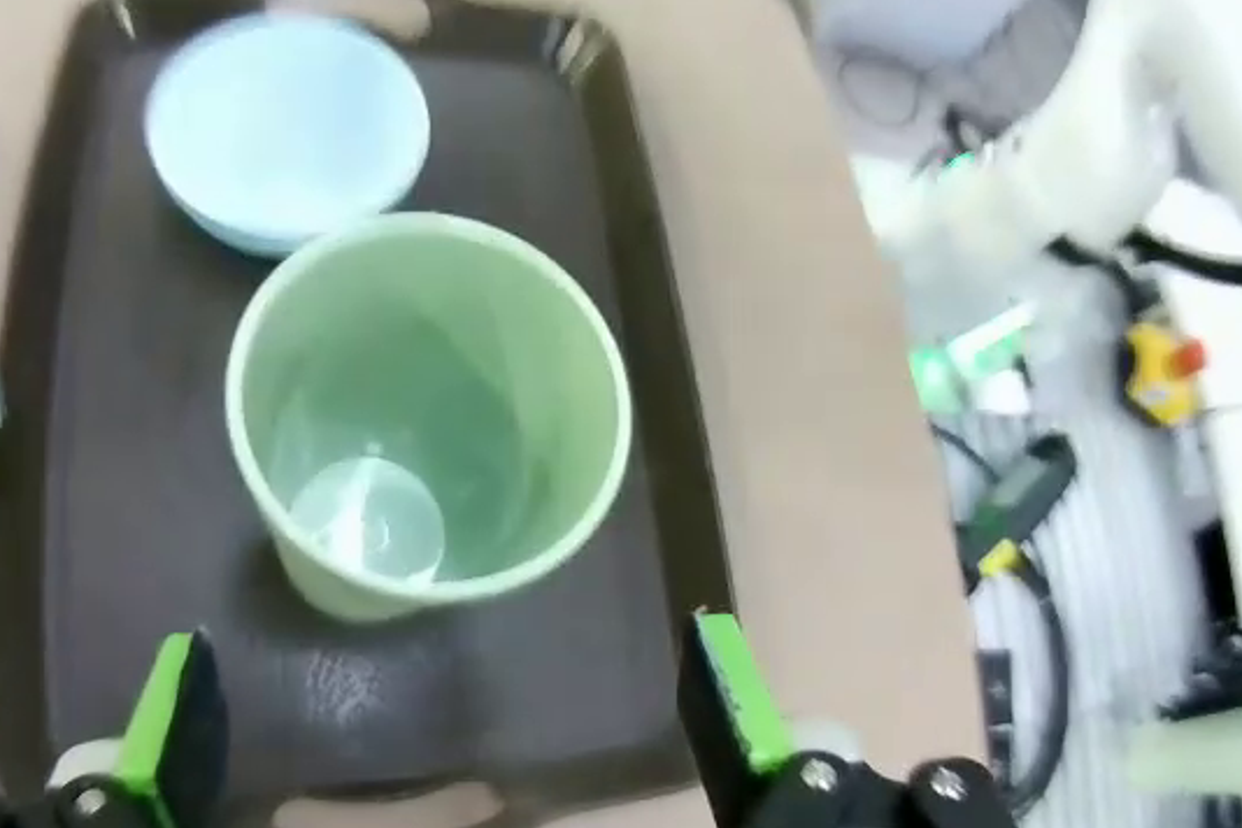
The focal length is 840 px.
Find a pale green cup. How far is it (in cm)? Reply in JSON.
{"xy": [429, 417], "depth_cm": 29.6}
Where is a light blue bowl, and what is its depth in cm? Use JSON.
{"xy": [289, 126], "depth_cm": 35.3}
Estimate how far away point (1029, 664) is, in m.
0.561
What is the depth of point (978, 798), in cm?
8.6
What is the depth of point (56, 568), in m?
0.287
